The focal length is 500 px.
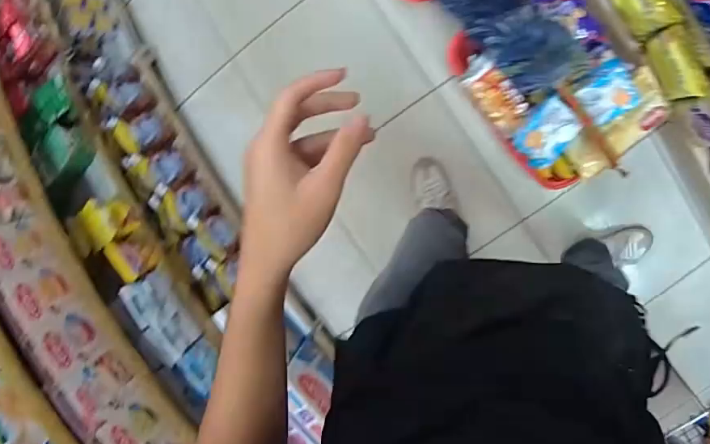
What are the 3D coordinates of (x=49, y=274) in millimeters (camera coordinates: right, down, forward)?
(-530, 104, 742)

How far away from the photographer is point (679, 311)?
105.0 cm

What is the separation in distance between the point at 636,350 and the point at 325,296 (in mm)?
988

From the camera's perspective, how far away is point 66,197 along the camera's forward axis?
0.935 m

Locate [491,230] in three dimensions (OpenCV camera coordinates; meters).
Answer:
(0.338, 0.024, 1.215)

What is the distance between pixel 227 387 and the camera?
328 millimetres

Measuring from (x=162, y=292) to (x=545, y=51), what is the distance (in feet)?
2.719

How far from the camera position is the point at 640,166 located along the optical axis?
110.8 cm

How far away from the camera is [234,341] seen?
1.071 ft

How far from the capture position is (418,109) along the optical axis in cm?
118.7

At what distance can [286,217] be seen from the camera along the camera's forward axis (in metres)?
0.305

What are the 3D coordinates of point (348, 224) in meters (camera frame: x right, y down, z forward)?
(-0.016, 0.007, 1.275)

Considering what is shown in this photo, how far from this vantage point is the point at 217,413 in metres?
0.328

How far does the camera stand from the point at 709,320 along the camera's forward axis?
1.032m
